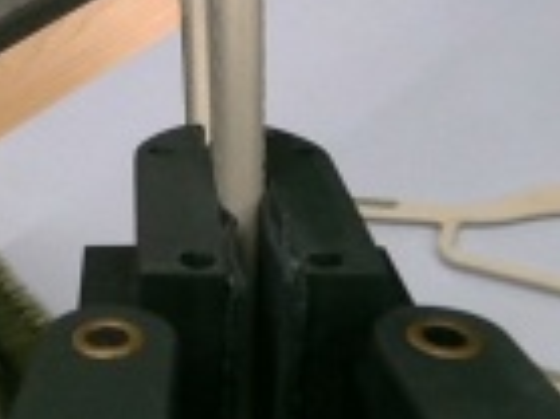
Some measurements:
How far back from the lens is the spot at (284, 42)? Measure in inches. The depth is 21.2 inches.
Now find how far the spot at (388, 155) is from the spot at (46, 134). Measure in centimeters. 19.0 centimeters
